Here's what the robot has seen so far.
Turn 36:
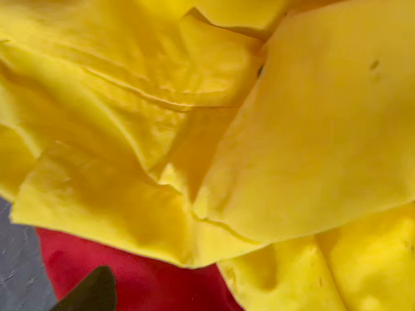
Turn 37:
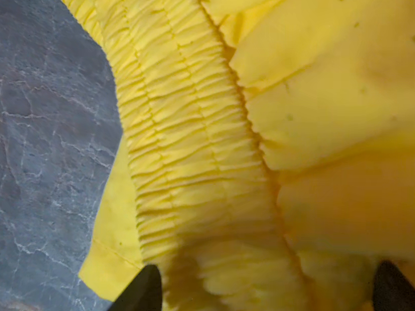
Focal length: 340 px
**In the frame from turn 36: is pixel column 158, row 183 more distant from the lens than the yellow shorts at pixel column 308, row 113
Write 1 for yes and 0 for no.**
1

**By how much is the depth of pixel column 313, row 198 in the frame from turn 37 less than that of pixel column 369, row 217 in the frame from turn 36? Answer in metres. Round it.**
0.07 m

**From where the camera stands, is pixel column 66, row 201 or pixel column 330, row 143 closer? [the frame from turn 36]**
Pixel column 330, row 143

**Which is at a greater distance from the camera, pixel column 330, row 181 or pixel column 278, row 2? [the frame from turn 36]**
Pixel column 278, row 2

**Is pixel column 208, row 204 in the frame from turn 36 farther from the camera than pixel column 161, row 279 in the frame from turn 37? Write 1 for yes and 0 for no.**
1

